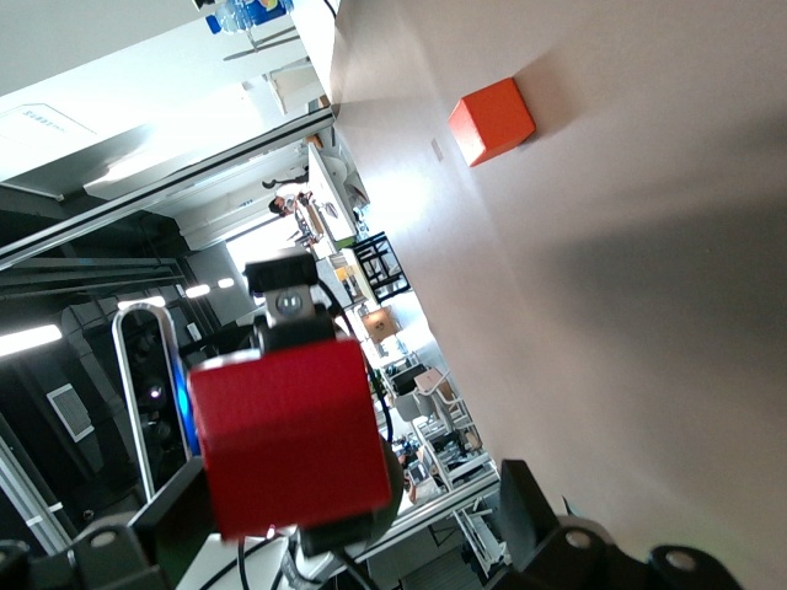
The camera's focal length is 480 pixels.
1. How wide do my fingers need to spread to hold the red block @ (490, 122)?
Approx. 6.3 centimetres.
2. Camera-to-red block @ (490, 122) range?
Approx. 38.3 centimetres.
